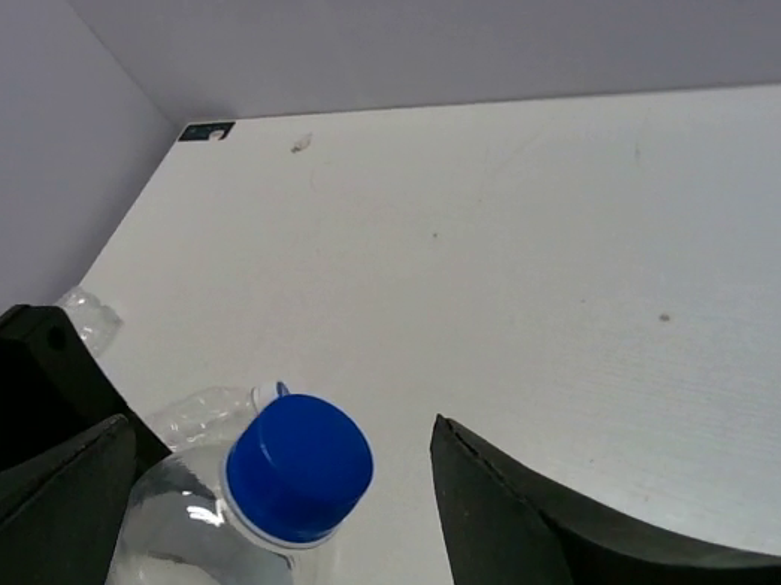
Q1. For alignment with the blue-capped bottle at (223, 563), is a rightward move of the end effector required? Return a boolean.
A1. False

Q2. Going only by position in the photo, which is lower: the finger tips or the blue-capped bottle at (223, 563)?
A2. The blue-capped bottle at (223, 563)

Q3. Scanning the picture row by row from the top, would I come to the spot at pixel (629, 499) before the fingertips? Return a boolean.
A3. False

